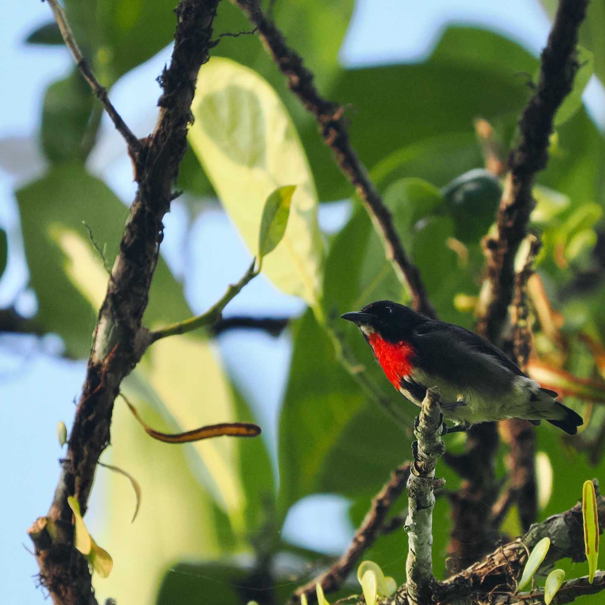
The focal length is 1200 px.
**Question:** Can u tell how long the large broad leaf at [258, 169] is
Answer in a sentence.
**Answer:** Measured end to end, the large broad leaf at [258, 169] is approximately 106 mm.

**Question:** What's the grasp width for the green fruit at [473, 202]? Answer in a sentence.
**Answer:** The true width of the green fruit at [473, 202] is 23 mm.

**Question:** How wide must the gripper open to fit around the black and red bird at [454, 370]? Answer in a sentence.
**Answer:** The breadth of the black and red bird at [454, 370] is about 29 mm.

